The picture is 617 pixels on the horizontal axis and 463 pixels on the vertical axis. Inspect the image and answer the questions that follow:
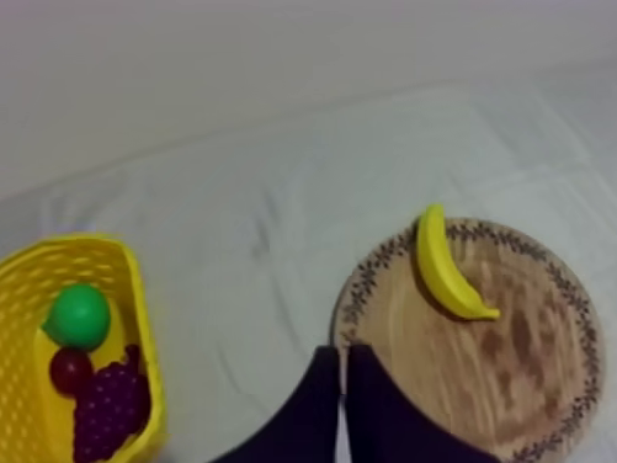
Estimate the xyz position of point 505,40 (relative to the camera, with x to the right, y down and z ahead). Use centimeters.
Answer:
(29.7, -29.4, 64.0)

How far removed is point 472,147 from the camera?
0.669 meters

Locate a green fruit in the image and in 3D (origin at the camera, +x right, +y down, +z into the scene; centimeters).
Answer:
(76, 317), at (-24.3, 8.9, 45.2)

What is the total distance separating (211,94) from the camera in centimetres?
58.3

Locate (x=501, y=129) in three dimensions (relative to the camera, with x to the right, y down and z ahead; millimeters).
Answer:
(299, -159, 687)

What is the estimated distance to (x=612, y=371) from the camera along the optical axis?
454 mm

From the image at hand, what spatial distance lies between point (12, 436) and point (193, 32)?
0.471 m

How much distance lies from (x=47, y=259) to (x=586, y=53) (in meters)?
0.888

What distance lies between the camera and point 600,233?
1.875 feet

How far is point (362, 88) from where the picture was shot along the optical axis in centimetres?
64.8

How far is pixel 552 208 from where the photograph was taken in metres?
0.601

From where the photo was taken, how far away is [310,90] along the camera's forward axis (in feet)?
2.063

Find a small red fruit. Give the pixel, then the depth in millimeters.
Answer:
[73, 371], 437 millimeters

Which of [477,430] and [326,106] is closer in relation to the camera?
[477,430]

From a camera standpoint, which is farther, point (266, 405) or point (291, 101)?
point (291, 101)

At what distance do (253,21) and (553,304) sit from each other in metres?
0.488

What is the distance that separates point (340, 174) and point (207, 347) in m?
0.290

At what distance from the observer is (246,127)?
653mm
